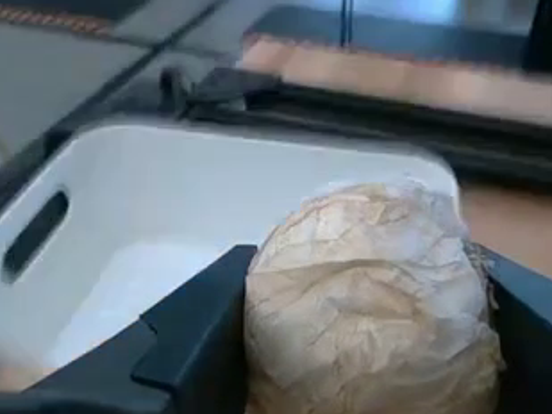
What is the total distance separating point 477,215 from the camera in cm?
35.9

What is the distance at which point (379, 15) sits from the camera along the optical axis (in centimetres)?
265.1

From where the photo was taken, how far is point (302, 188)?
31.2 cm

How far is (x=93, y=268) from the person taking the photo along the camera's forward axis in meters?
0.32

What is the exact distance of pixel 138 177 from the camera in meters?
0.33

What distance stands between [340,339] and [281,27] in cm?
261.7

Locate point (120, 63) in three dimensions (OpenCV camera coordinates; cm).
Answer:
(-62.9, -58.6, 235.9)

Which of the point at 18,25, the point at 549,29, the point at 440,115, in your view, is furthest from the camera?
the point at 18,25

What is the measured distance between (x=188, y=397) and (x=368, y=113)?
1.302ft

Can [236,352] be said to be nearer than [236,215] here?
Yes

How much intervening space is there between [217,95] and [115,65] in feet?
6.72

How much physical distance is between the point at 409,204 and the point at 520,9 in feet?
9.75

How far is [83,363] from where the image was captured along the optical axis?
2.63 inches

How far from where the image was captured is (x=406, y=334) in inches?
3.20

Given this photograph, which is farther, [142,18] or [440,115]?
[142,18]

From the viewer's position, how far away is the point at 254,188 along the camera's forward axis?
12.63 inches

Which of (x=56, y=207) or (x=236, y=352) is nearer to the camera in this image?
(x=236, y=352)

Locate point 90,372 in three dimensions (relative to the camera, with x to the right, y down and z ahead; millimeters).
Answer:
(-20, 18, 64)

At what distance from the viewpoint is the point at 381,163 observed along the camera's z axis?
286mm

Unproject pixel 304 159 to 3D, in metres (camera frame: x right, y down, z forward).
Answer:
(0.015, -0.025, 0.301)

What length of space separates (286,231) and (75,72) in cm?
242.4

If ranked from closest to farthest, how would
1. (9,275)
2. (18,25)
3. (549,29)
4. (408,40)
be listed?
(9,275) < (549,29) < (408,40) < (18,25)

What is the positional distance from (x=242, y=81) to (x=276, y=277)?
0.40 m
